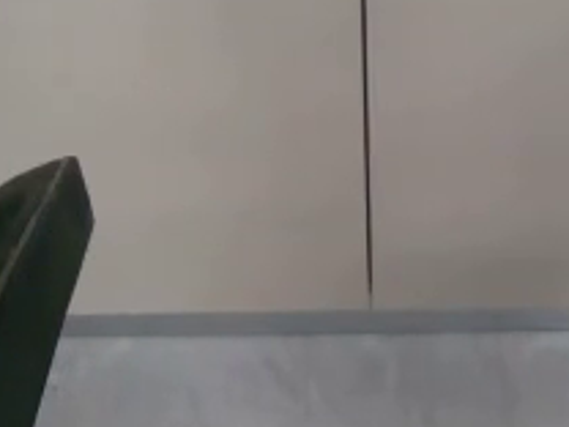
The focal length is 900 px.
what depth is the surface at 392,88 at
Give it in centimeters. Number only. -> 53.5
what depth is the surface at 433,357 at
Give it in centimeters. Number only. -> 78.7
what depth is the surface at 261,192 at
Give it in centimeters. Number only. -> 60.6
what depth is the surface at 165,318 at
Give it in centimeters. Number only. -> 79.3
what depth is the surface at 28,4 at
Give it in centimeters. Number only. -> 49.5
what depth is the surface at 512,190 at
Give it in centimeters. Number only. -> 60.2
